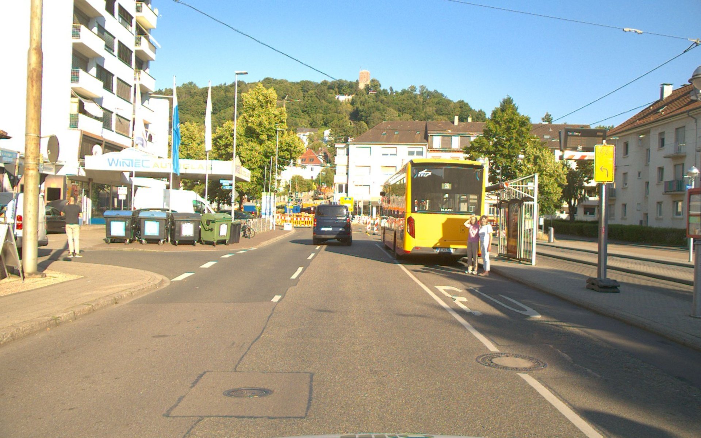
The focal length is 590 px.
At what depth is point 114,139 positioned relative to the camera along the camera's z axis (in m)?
43.9

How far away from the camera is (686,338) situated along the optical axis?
25.2 ft

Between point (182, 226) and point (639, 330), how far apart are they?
21.9m

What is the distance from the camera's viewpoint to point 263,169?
61633mm

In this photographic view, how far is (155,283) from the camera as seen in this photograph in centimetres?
1316

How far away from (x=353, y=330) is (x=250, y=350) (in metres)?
1.72

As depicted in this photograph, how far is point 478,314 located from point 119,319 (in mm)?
5679

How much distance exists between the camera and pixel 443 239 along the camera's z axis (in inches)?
724

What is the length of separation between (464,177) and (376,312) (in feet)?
31.8

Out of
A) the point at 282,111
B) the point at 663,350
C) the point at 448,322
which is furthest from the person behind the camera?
the point at 282,111

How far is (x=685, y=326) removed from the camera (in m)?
8.22

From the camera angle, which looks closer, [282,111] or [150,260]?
[150,260]

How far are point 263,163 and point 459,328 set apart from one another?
54.2 meters

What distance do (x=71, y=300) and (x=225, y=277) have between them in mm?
5085

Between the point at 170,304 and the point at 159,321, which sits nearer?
the point at 159,321

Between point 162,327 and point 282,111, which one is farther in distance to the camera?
point 282,111

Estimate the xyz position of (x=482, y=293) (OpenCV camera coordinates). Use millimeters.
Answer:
(2648, 1563, 12416)

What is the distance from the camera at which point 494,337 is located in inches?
309

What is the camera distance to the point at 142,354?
6.64 m

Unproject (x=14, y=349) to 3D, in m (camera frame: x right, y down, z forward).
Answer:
(-4.08, 1.52, 7.03)

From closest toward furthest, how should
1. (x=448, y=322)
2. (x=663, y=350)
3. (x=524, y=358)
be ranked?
(x=524, y=358), (x=663, y=350), (x=448, y=322)

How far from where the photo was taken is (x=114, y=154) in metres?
36.5

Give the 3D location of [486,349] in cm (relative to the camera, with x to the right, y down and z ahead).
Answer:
(156, 152, 701)
